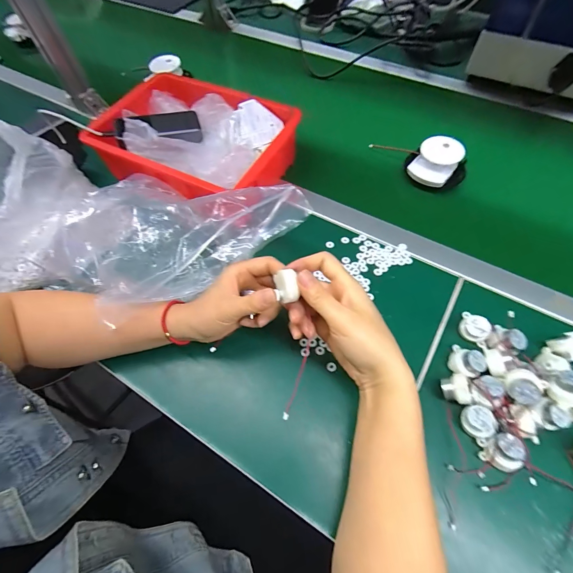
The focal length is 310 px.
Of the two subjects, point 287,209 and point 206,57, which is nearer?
point 287,209

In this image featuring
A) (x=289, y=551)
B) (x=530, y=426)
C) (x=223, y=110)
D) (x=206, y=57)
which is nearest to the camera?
(x=530, y=426)

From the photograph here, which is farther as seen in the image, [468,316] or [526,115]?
[526,115]

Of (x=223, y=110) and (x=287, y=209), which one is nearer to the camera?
(x=287, y=209)

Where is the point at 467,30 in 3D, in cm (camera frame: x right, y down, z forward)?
(38.3, -53.9, 65.8)

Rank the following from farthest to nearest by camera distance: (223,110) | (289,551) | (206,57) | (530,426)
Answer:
(206,57) → (223,110) → (289,551) → (530,426)

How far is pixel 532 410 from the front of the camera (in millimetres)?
322

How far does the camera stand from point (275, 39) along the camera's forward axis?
78.0 cm

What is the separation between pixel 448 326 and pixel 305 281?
230mm

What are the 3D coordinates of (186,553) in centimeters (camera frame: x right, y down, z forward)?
(-11.4, 30.5, 35.7)

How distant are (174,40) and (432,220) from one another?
0.876 m

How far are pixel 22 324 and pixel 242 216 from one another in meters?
0.276

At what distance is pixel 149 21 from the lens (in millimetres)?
864

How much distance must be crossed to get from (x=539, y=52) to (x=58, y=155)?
0.807m

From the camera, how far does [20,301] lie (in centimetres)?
35.6

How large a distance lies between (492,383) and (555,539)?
5.67 inches

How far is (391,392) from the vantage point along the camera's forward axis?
0.264 metres

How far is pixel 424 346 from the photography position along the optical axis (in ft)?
1.277

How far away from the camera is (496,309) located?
40.4 cm

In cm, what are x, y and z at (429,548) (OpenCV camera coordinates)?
(10.7, 19.7, 23.4)

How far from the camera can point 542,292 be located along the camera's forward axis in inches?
15.91

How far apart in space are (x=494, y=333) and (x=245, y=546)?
434mm

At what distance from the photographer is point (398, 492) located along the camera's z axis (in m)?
0.248
